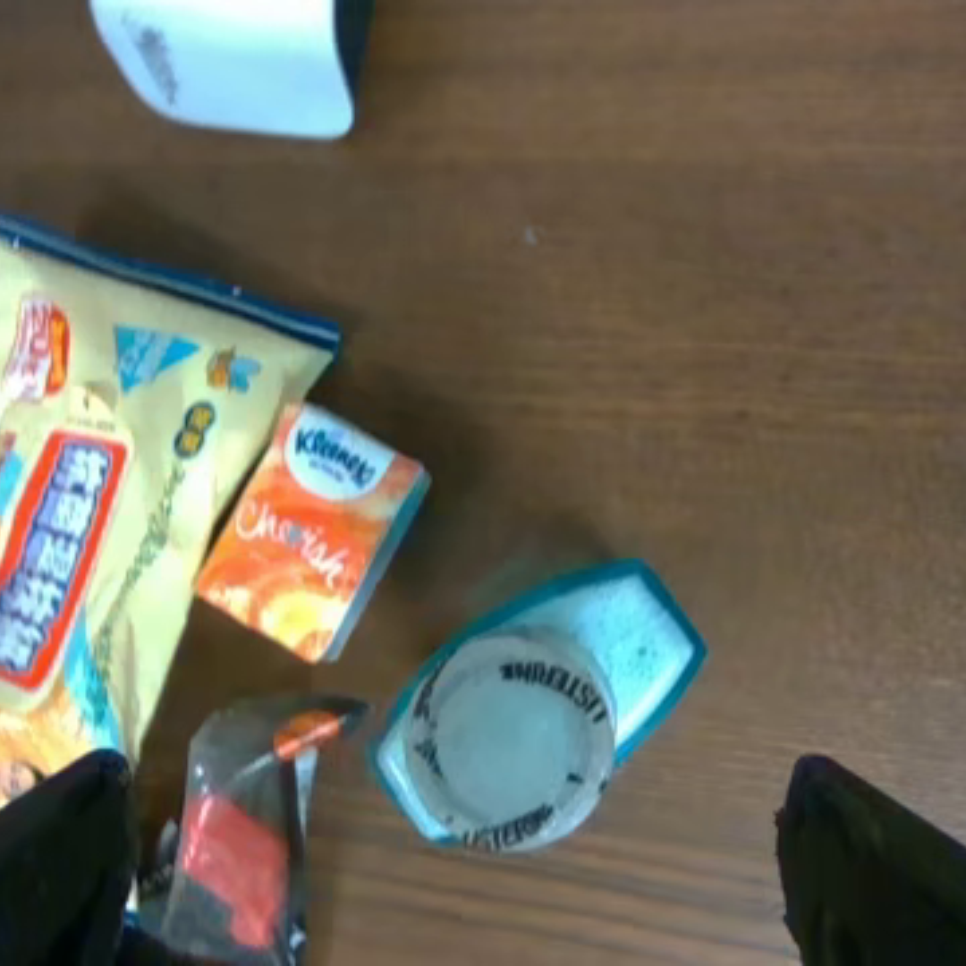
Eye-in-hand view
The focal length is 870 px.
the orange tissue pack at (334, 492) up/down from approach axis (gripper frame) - down by 5cm
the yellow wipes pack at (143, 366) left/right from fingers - left by 11cm
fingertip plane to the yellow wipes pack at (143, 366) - 22cm
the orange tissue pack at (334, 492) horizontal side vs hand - left
